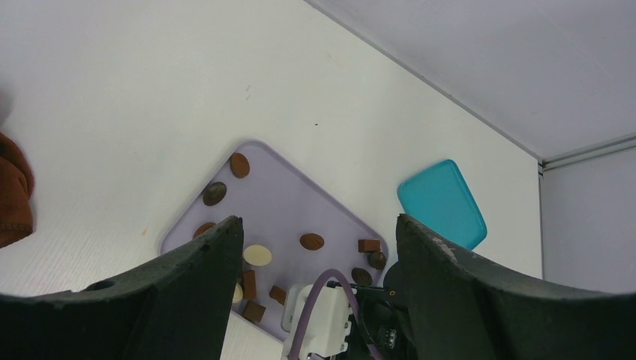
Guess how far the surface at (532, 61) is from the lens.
About 655 mm.
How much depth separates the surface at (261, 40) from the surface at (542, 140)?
About 310 mm.
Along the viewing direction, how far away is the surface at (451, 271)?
About 85 mm.
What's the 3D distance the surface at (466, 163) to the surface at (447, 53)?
About 242 mm.
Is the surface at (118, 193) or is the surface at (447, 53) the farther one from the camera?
The surface at (447, 53).
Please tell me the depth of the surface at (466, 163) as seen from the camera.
About 728 mm.
